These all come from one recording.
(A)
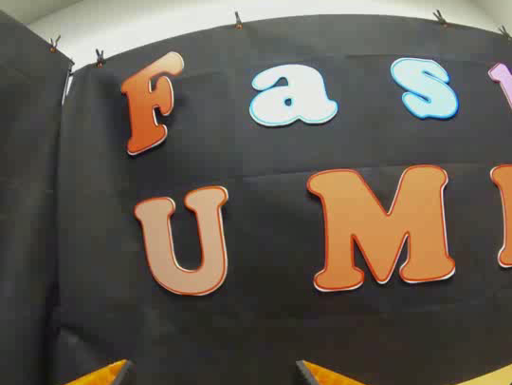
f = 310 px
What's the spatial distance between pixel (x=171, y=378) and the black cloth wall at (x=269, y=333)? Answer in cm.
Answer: 34.4 centimetres
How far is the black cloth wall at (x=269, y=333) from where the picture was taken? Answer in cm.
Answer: 68.5 centimetres
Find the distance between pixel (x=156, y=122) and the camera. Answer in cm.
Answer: 90.3 centimetres
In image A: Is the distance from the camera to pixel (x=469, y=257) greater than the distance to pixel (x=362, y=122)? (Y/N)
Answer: N
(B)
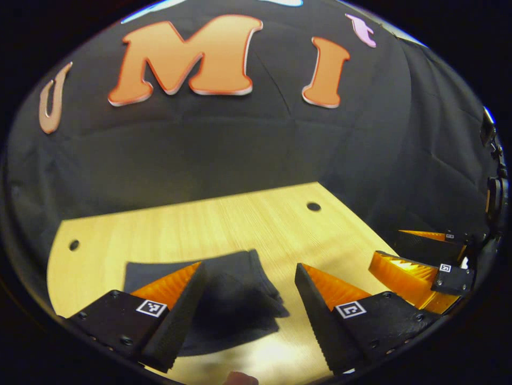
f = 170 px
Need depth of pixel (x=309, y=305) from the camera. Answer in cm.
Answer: 9.3 centimetres
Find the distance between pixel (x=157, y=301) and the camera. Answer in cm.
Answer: 7.0 centimetres
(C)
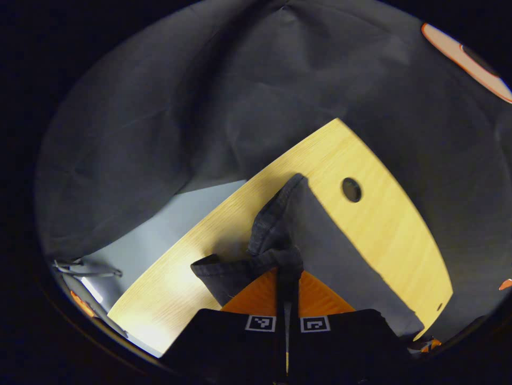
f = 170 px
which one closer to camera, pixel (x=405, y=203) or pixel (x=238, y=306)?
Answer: pixel (x=238, y=306)
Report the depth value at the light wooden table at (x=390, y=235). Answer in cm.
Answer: 29.7 centimetres
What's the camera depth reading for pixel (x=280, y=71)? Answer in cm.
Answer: 39.0 centimetres
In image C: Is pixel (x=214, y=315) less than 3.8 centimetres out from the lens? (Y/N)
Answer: N
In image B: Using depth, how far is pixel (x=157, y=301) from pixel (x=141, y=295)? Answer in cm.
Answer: 1.5 centimetres
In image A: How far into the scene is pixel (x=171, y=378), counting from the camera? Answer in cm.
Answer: 69.5 centimetres
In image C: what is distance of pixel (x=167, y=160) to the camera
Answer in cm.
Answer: 58.5 centimetres
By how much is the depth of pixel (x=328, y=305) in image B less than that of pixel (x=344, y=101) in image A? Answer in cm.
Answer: 71.4 centimetres
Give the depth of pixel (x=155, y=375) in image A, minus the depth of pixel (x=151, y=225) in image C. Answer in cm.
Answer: -21.9 centimetres
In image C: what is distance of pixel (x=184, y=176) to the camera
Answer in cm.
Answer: 78.5 centimetres
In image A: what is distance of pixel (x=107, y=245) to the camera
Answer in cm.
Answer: 83.2 centimetres
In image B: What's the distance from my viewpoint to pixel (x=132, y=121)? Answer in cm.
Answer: 24.8 centimetres
